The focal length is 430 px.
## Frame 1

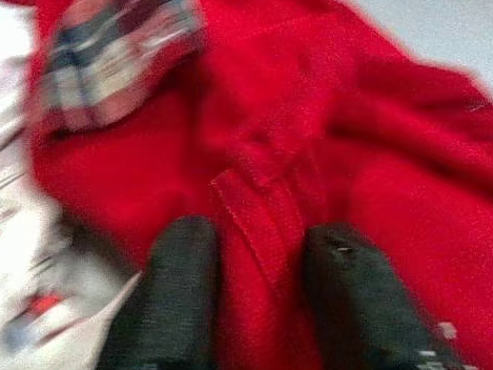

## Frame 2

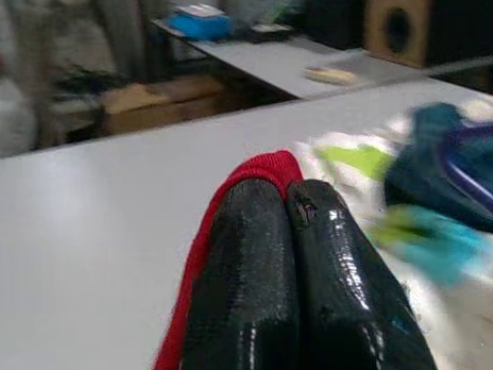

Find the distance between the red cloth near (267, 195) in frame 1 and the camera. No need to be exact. It's 104 mm away.
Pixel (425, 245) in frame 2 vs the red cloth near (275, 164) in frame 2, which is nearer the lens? the red cloth near (275, 164) in frame 2
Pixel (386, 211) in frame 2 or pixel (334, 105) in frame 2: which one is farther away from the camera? Pixel (334, 105) in frame 2 is further.
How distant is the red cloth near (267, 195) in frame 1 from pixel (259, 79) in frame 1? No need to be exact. Somewhere around 59 mm.
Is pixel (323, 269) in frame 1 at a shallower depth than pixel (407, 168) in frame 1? yes
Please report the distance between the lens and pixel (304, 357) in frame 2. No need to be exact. 63 mm, roughly.
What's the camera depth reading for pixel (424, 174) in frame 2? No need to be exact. Roughly 316 mm from the viewpoint.
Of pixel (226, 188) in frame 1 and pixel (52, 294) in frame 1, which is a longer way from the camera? That would be pixel (52, 294) in frame 1.
